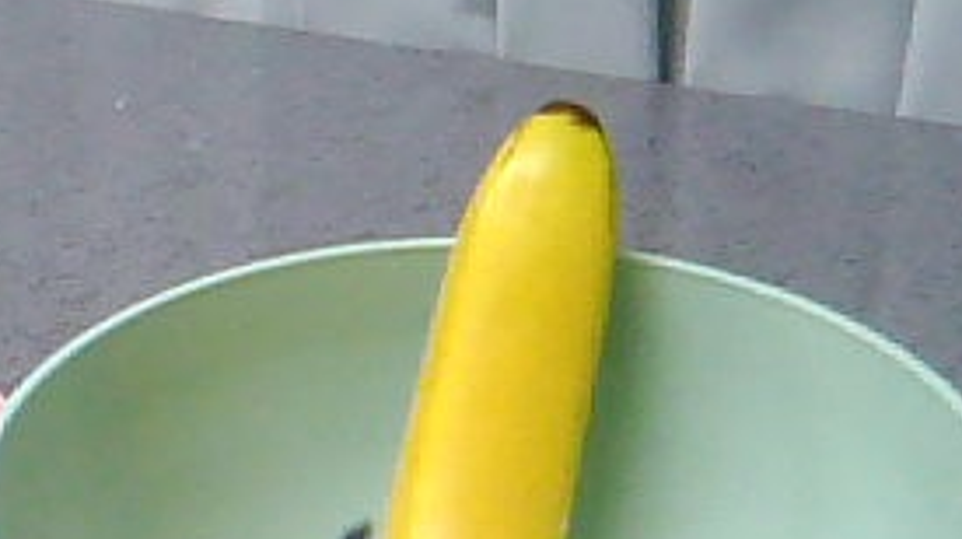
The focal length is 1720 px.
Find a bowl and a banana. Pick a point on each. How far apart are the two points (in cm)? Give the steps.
Bowl: pixel (802, 526), depth: about 38.6 cm
Banana: pixel (505, 386), depth: about 38.1 cm
Offset in the image plane: about 7.4 cm
Depth offset = 38.6 - 38.1 = 0.5 cm
Total distance = sqrt(offset in the image plane^2 + depth offset^2) = sqrt(7.4^2 + 0.5^2) = 7.4 cm
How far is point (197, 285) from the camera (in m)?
0.41
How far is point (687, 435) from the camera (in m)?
0.41
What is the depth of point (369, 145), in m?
0.76
